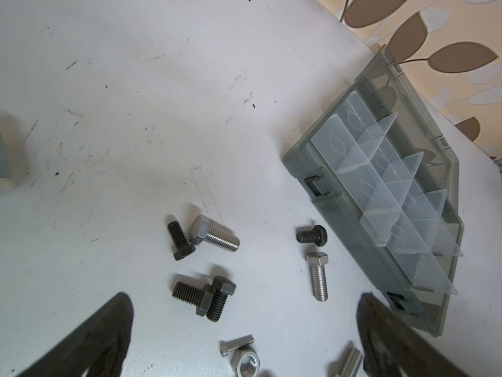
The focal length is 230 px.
To push the silver bolt seen at (317, 258) away from the black hex-head screw seen at (186, 292), should I put my hand on the left or right side of the silver bolt seen at (317, 258), as seen from the camera?

left

Going left to right through the image, is the silver bolt seen at (317, 258) the first of the black hex-head screw seen at (186, 292) and the silver bolt seen at (317, 258) you would count?

no

